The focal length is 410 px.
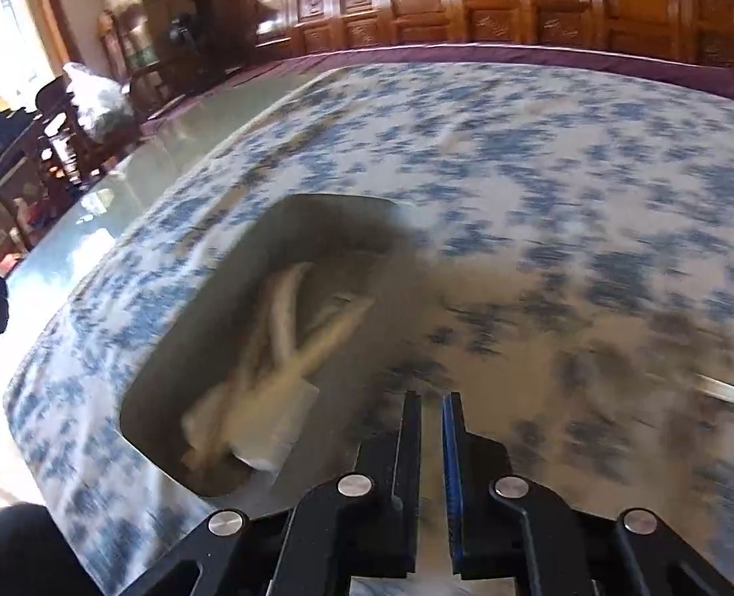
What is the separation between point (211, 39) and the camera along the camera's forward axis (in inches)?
62.94

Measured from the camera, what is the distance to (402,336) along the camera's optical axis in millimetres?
258

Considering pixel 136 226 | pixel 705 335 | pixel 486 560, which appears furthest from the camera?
pixel 136 226

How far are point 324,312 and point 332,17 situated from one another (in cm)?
150.8

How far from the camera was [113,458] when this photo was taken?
0.251 meters

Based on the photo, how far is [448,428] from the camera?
0.102m

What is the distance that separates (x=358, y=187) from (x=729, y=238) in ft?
1.119

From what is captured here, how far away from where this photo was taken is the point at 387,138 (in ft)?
1.491

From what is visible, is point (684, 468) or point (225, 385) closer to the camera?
point (684, 468)

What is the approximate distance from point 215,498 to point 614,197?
0.361m

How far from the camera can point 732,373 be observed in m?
0.169

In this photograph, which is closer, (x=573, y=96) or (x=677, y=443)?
(x=677, y=443)

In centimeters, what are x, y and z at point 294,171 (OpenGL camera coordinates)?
(-8.5, 14.3, -45.4)

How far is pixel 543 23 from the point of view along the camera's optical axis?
957mm

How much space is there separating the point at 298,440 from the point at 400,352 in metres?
0.095

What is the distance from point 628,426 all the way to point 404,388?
127mm

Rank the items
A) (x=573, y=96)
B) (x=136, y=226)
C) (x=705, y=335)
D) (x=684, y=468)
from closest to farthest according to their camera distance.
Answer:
(x=684, y=468)
(x=705, y=335)
(x=573, y=96)
(x=136, y=226)

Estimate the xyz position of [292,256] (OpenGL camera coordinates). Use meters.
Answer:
(-0.060, 0.033, -0.327)

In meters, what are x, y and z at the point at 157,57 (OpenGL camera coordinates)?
(-1.008, 1.085, -1.487)

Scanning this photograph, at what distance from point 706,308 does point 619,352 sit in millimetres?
79

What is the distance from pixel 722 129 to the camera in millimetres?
334

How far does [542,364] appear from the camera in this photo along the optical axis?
0.217m

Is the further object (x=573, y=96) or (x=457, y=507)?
(x=573, y=96)
